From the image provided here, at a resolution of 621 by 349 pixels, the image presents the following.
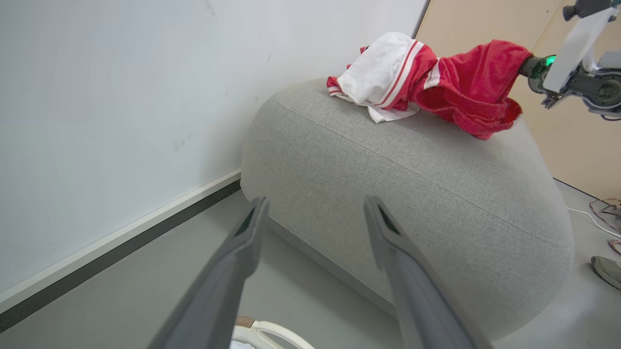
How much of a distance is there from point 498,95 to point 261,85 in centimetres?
46.7

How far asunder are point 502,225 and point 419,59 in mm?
257

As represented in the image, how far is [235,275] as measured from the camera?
0.074 meters

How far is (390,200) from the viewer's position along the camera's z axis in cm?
33.6

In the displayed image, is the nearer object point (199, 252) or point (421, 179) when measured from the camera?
point (421, 179)

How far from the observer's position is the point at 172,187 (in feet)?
1.621

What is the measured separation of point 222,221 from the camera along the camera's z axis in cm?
59.4

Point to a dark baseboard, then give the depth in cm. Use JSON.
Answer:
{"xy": [122, 252], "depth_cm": 45.5}

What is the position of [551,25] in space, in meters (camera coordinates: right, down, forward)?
(1.133, -0.753, 1.030)

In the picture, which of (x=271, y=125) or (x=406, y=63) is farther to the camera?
(x=271, y=125)

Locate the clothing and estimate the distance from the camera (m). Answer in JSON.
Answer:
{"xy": [436, 80], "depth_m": 0.336}

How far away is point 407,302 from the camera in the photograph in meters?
0.063

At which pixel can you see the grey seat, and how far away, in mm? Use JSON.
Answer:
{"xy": [412, 184], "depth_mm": 328}

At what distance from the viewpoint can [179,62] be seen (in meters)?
0.378

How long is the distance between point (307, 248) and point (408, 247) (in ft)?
1.396

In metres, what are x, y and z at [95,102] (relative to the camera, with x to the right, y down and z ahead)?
(-0.291, -0.113, 0.307)

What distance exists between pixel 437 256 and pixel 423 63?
280 millimetres

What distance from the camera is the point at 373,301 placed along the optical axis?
18.06 inches

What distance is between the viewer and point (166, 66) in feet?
1.191

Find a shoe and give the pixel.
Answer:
(606,268)

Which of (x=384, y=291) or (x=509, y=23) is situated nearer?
(x=384, y=291)
